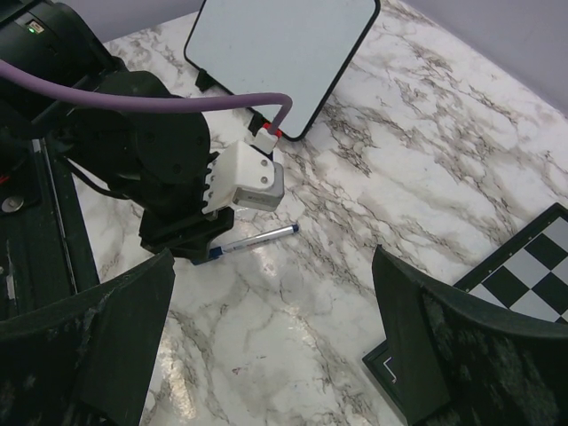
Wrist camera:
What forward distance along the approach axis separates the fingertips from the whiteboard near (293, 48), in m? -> 0.416 m.
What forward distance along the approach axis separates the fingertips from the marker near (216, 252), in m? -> 0.163 m.
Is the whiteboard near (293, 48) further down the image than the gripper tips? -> No.
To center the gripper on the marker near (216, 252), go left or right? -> Left.
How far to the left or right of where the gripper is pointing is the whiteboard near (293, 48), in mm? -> 19 mm to the right.
